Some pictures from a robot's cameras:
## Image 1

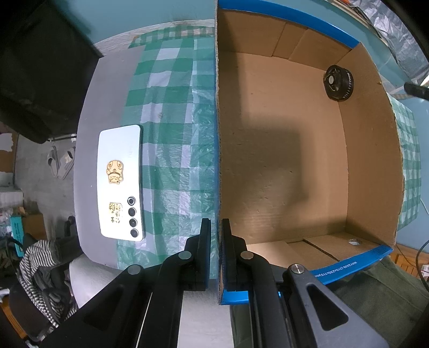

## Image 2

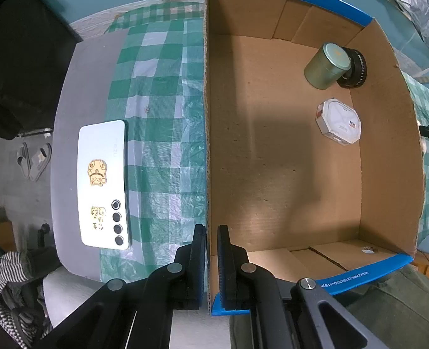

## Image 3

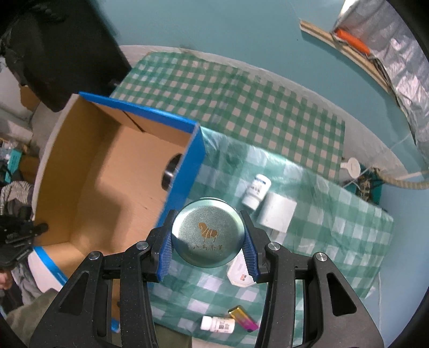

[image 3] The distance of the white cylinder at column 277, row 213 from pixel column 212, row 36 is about 0.721 meters.
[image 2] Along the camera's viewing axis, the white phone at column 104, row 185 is 0.206 meters out.
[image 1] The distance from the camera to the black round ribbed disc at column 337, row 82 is 0.167 meters.
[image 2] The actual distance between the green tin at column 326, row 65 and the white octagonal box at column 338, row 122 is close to 0.072 meters.
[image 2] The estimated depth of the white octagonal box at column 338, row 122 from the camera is 0.199 meters.
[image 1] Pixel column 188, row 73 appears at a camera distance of 0.205 meters.
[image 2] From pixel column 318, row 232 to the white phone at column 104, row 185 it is 0.274 meters.
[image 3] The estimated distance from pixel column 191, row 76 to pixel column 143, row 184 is 0.642 meters.
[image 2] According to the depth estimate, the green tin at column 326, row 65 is 0.172 meters from the camera.
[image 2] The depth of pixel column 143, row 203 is 0.210 meters.
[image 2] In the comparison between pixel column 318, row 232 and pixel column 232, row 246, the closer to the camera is pixel column 232, row 246.
